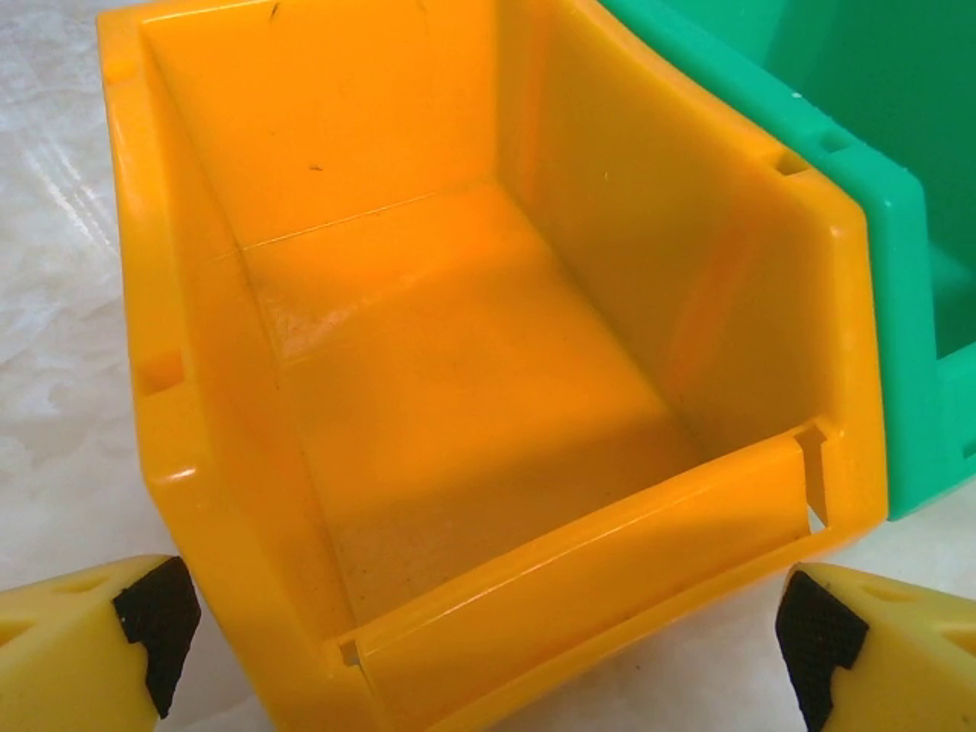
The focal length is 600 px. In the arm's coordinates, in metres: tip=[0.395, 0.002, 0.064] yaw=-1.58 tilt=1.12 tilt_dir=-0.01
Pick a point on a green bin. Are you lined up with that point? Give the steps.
Green bin: pixel (900, 229)
Going straight down, the gripper lands at: (482, 597)
Offset right in the image ≈ 0.073 m
Offset up in the image ≈ 0.055 m
Image right, in the arm's axes = (cos(yaw), sin(yaw)) = (cos(-1.58), sin(-1.58)) = (-0.009, -1.000)
Image up, in the arm's axes = (-sin(yaw), cos(yaw)) = (1.000, -0.009)
Move = offset right × image right + offset up × image up = 0.073 × (-0.009, -1.000) + 0.055 × (1.000, -0.009) = (0.054, -0.073) m
New position = tip + move = (0.395, 0.002) + (0.054, -0.073) = (0.449, -0.071) m
Length of the move = √(0.054² + (-0.073)²) = 0.091 m
Lined up (within 0.02 m)? 0.091 ≥ 0.02, so no
